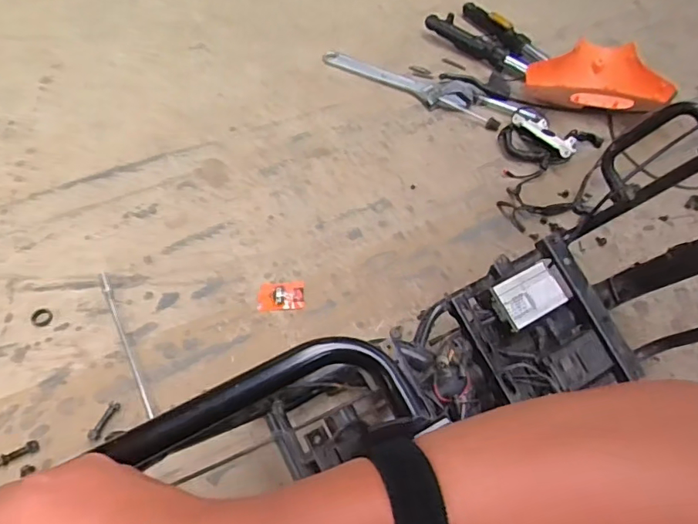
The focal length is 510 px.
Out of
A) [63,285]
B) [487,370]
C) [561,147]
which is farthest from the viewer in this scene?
[561,147]

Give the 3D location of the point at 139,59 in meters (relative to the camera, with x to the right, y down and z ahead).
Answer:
(-0.480, -0.464, 1.182)

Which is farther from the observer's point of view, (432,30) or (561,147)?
(432,30)

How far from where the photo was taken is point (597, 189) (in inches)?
37.20

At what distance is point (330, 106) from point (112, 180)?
0.465m

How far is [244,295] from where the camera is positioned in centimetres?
84.0

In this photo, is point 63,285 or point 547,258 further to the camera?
point 63,285

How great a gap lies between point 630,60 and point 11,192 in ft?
4.000

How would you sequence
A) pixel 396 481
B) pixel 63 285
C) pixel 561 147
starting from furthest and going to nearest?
pixel 561 147, pixel 63 285, pixel 396 481

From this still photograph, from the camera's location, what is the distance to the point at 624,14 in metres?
1.310

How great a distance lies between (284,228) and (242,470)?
41.5 centimetres

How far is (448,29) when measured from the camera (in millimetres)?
1179

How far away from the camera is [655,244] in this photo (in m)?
0.912

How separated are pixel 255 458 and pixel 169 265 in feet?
1.201

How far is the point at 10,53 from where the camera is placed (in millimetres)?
1211

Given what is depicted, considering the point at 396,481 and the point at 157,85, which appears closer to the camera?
the point at 396,481

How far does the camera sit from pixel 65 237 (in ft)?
3.003

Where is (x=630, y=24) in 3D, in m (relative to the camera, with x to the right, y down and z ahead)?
(0.694, -0.585, 1.243)

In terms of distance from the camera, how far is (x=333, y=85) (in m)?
1.138

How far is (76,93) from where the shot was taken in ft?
3.673

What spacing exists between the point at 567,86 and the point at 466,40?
286mm

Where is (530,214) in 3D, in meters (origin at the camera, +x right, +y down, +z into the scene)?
(0.336, -0.088, 0.937)

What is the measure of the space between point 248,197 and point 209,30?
52.4 cm
